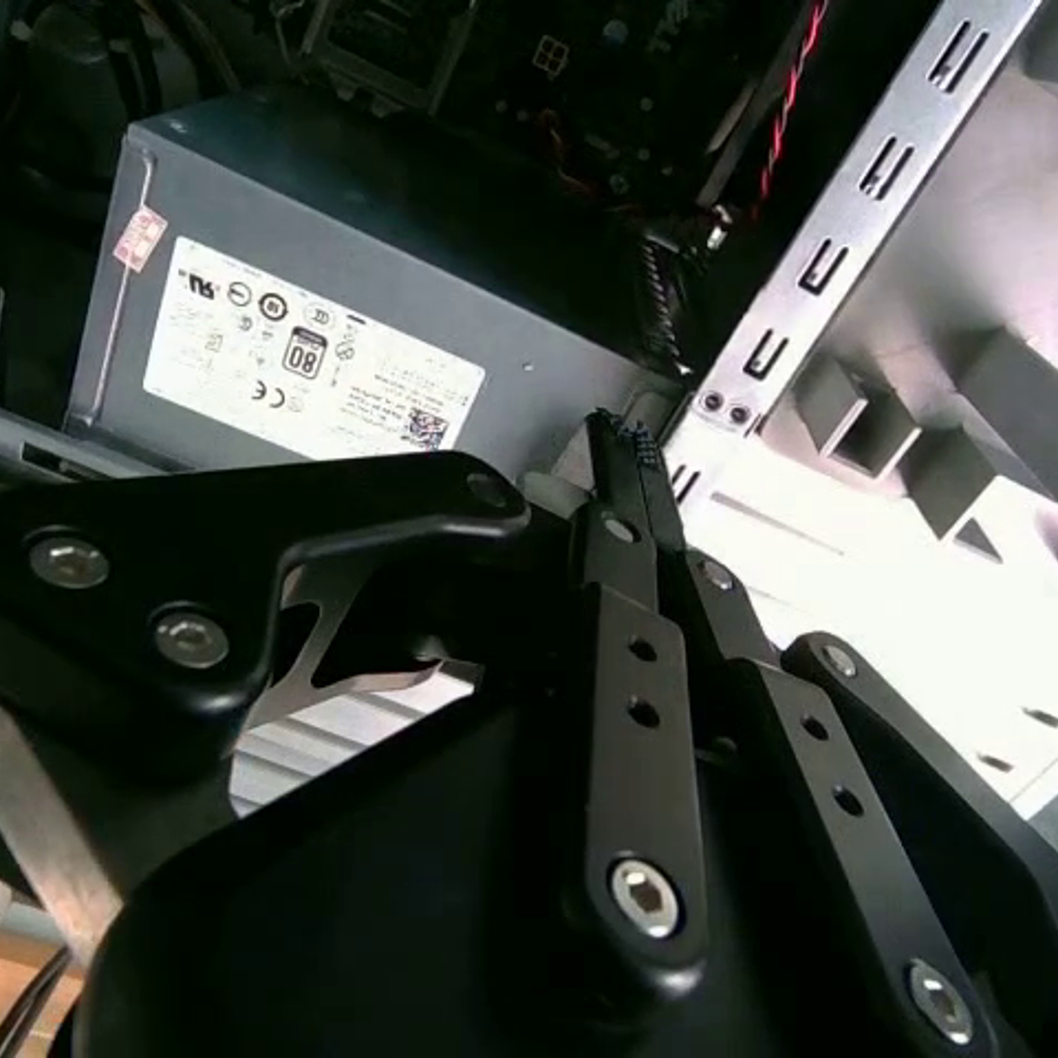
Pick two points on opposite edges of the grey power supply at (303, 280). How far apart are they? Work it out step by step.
Actual size ≈ 14.5 cm
Endpoints: (98, 277), (631, 287)
Size in the image = √((631 − 98)² + (287 − 277)²) = 533 px
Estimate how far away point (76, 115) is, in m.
0.328
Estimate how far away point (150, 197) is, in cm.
19.5
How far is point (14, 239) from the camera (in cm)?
32.8
